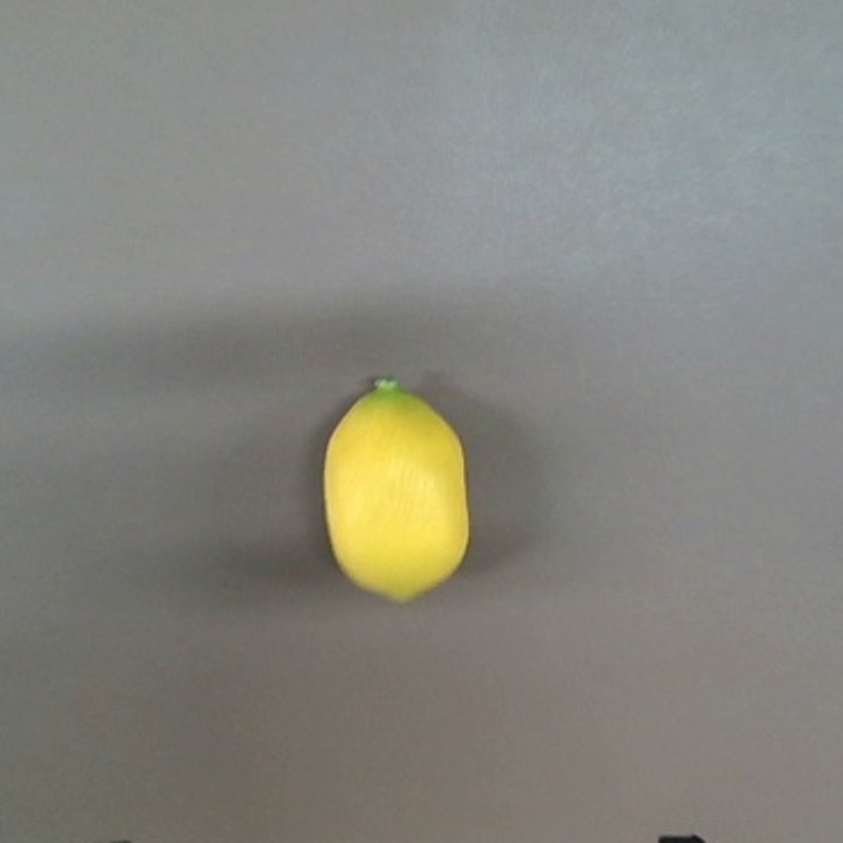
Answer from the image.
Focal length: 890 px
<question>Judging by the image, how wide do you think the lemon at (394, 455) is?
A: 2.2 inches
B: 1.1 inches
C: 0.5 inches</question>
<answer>A</answer>
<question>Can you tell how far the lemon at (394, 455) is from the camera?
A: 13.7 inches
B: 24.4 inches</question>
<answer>A</answer>
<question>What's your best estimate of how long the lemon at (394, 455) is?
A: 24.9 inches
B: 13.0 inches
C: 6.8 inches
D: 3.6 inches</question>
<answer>D</answer>
